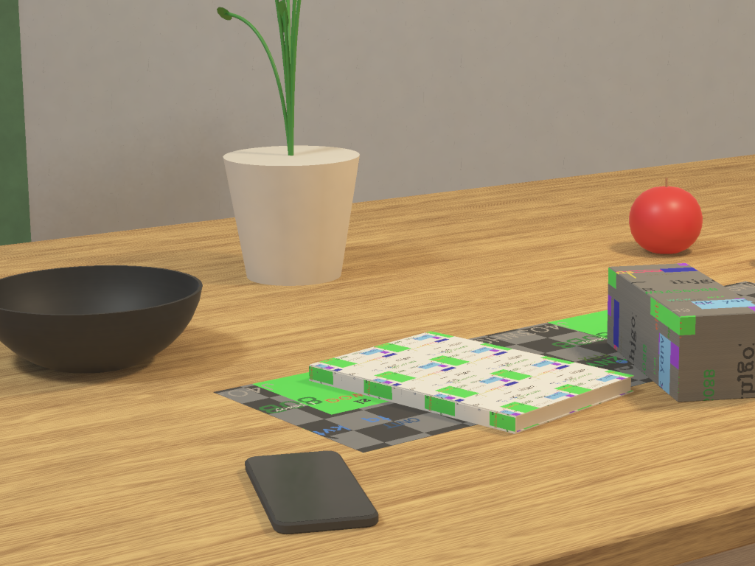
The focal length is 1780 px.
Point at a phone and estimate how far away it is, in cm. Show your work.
Position in the image: (310, 492)
Opposite edges: (258, 496), (360, 487)
Span in pixels = √((360 - 258)² + (496 - 487)²) = 102 px
Real span ≈ 7.0 cm
Distance = focal length · real span / span in pixels = 1780 · 7.0 / 102 = 122.2 cm
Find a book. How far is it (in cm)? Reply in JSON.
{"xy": [472, 380], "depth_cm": 145.2}
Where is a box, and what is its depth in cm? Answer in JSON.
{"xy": [683, 331], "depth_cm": 142.1}
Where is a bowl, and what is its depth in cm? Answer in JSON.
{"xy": [95, 332], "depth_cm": 148.0}
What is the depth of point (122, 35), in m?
4.30
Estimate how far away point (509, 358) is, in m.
1.52
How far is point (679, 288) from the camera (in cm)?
151.5
